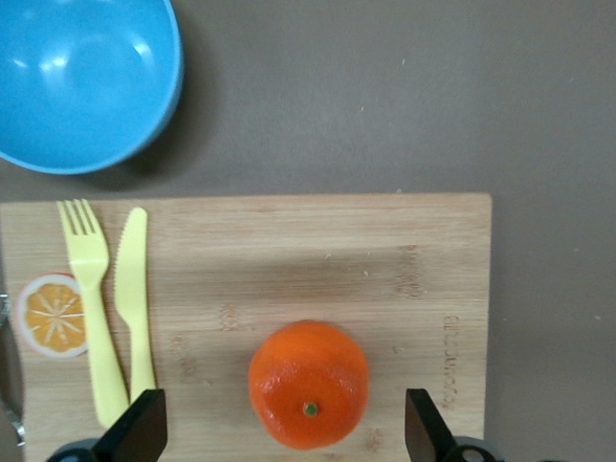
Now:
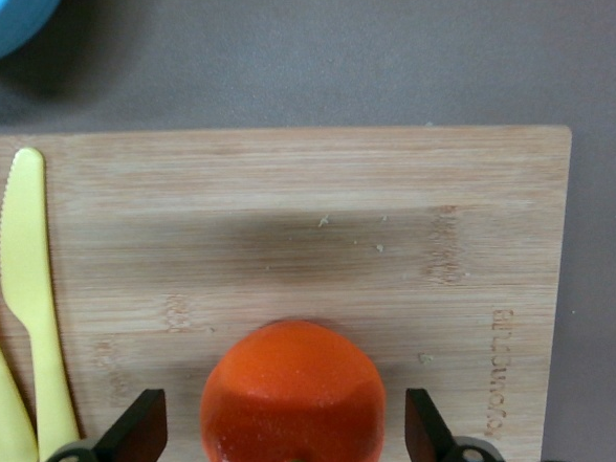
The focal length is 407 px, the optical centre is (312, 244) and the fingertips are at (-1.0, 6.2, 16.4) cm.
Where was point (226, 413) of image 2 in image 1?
[266, 375]
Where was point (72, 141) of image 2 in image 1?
[166, 203]
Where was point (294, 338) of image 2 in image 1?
[309, 331]
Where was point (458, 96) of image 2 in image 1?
[417, 173]
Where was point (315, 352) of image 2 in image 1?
[323, 339]
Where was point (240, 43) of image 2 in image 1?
[274, 139]
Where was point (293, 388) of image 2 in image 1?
[309, 360]
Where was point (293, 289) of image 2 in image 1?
[308, 301]
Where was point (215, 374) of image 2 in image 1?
[257, 353]
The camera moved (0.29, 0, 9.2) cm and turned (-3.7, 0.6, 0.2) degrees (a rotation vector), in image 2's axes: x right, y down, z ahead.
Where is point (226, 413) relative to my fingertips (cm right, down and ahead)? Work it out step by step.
Same point in image 1: (266, 375)
Lens distortion: small
Corrected for the turn = (266, 375) rotated by (3.7, -0.6, -0.2) degrees = (263, 347)
Disparity in y = 347 - 413 = -66 px
Pixels from centre = 347 - 244 = 103 px
Depth = (focal length · move down - pixels from centre · move ahead) / disparity = (407 · 0 - 103 · 9.2) / (-66) = (0 - 947.6) / (-66) = -947.6 / (-66) = 14.4 cm
Right of the camera = (x - centre x) · depth / focal length = (226 - 312) · 14.4 / 407 = -3.0 cm
Down from the camera = (y - centre y) · depth / focal length = (413 - 244) · 14.4 / 407 = 6.0 cm
From the fingertips = (right, down, depth) - fingertips = (-3.0, 6.0, 14.4) - (-1.0, 6.2, 16.4) = (-2.0, -0.2, -2.0) cm
Between the fingers? maybe
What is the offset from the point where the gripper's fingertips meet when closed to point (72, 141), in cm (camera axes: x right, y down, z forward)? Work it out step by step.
Same point in image 1: (166, 203)
Lens distortion: small
Corrected for the turn = (166, 203) rotated by (3.7, -0.6, -0.2) degrees = (160, 177)
Disparity in x = 160 - 72 = 88 px
Pixels from centre = 160 - 312 = -152 px
Depth = (focal length · move right - pixels from centre · move ahead) / disparity = (407 · 0.29 - (-152) · 9.2) / 88 = (118.03 - (-1398.4)) / 88 = 1516.43 / 88 = 17.2 cm
Right of the camera = (x - centre x) · depth / focal length = (72 - 312) · 17.2 / 407 = -10.1 cm
Down from the camera = (y - centre y) · depth / focal length = (141 - 244) · 17.2 / 407 = -4.4 cm
From the fingertips = (right, down, depth) - fingertips = (-10.1, -4.4, 17.2) - (-1.0, 6.2, 16.4) = (-9.1, -10.6, 0.8) cm
Between the fingers? no
